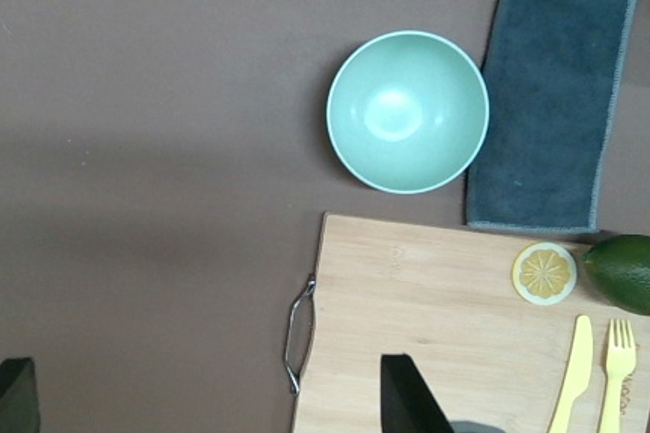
Lateral offset, tool tip to the pale grained wooden board at (x=420, y=292), in inches? A rough figure will do. Answer in JSON. Use signs: + is right.
Answer: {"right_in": 7}
Tell me how much farther the gripper must advance to line up with the pale grained wooden board at (x=420, y=292). [inches] A rough figure will do. Answer in JSON.
Answer: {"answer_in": 14}
